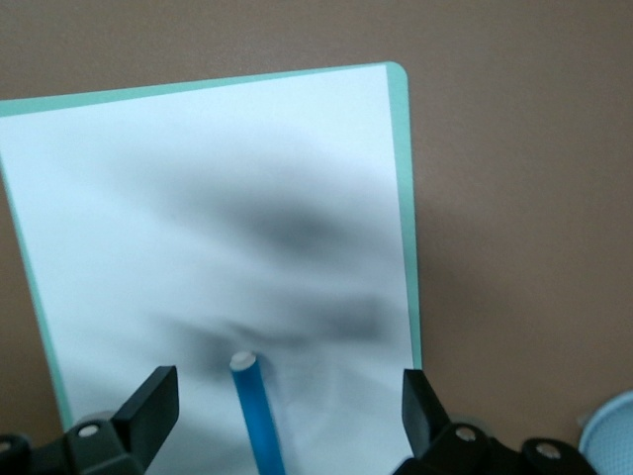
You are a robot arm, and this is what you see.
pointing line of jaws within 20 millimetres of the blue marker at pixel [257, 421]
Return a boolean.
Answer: False
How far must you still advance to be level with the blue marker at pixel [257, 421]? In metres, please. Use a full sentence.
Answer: The along-axis distance from the fingertips to the blue marker at pixel [257, 421] works out to 0.048 metres.
